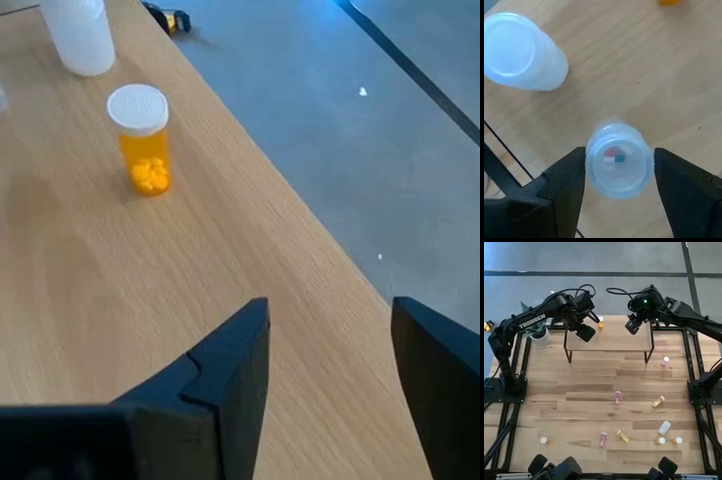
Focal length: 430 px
Input: How far ahead along the tool axis is the shelf board at x=35, y=267 from the TCP? Use mm. Tell me briefly.
Output: About 100 mm.
Input: What is the Euclidean distance from the gripper fingertips to the orange bottle at x=139, y=139? Use mm. Answer in a sentence.
Output: Distance is 140 mm.
Input: so is the shelf board at x=35, y=267 left of the tool tip or what
Yes or no?
Output: yes
